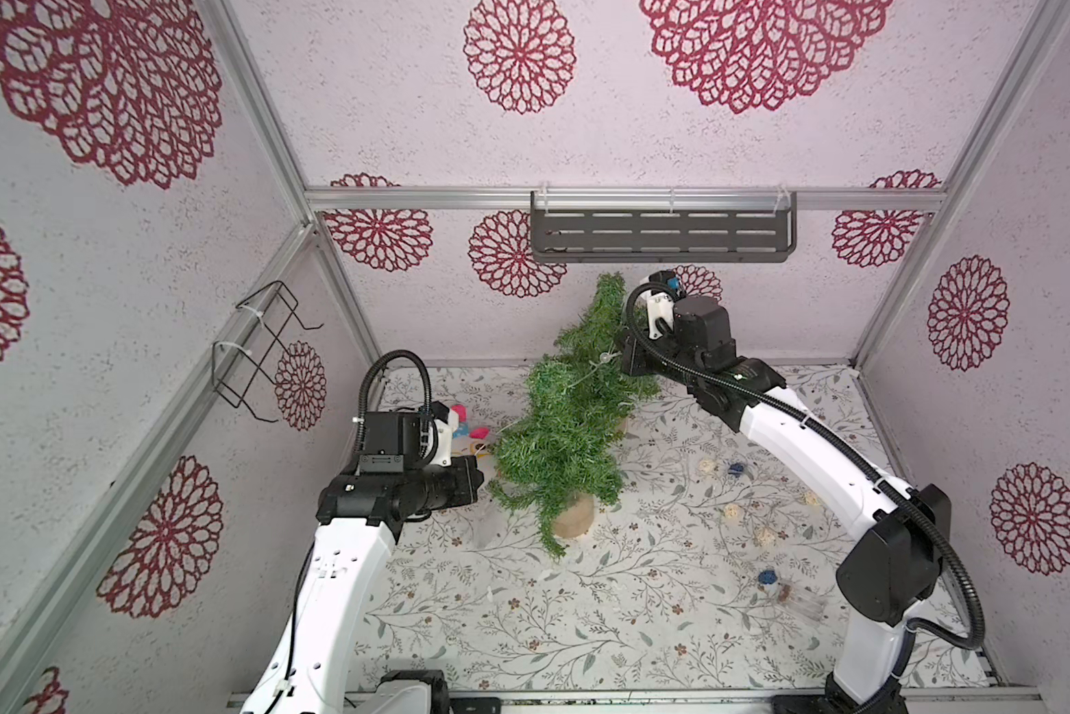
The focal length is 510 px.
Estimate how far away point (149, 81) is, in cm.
63.9
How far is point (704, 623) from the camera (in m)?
0.859
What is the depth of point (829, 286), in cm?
112.8
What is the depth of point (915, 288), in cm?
108.0
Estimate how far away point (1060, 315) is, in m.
0.747
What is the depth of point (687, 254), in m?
0.951
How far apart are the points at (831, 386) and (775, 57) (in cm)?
69.4
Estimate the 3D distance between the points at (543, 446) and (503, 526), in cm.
29.0
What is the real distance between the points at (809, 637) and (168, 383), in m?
1.016
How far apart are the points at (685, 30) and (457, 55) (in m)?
0.348
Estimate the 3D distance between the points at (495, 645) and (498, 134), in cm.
85.5
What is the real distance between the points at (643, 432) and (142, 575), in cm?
83.3
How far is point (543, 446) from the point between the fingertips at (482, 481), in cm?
11.8
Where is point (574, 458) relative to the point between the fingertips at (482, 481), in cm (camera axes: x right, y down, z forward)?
14.3, -4.0, -5.6
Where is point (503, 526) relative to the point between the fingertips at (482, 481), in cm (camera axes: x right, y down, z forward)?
-0.2, 11.0, 17.9
